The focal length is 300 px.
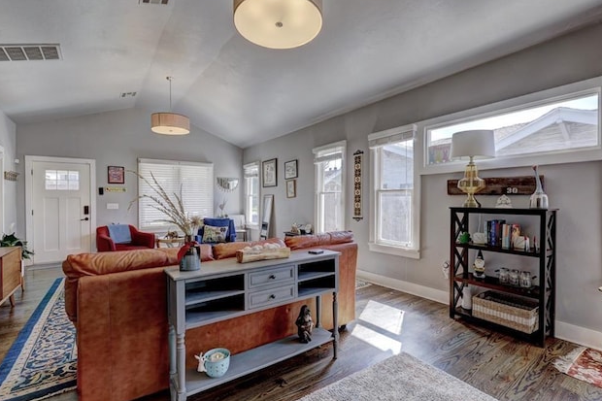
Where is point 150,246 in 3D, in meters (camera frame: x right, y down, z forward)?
(-2.61, 0.79, 5.18)

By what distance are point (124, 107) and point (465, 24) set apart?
6309 mm

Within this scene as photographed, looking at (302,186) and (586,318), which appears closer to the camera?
(586,318)

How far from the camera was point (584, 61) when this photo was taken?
2.60 m

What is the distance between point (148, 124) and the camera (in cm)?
667

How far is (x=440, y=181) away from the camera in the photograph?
3676 mm

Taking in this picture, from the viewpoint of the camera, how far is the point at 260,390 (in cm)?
200

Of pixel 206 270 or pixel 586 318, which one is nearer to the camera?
pixel 206 270

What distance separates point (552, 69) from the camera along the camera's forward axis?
2770 mm

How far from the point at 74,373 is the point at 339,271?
7.00 feet

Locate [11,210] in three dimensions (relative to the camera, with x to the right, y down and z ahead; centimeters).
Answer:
(-486, 16, 496)

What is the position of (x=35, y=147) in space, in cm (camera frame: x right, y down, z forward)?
(-495, -100, 550)

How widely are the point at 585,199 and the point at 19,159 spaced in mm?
8053

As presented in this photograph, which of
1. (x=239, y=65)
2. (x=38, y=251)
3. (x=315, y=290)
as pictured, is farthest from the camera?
(x=38, y=251)

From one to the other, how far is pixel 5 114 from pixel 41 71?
6.39 ft

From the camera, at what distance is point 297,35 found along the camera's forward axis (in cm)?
197

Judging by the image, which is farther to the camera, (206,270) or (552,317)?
(552,317)

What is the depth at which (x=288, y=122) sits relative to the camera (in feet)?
19.1

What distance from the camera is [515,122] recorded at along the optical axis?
3.06 metres

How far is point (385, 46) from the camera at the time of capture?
3.23 meters

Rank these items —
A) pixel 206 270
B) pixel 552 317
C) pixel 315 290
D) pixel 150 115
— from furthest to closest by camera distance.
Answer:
pixel 150 115, pixel 552 317, pixel 315 290, pixel 206 270

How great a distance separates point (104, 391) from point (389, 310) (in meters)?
2.71

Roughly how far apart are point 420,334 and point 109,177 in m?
6.43
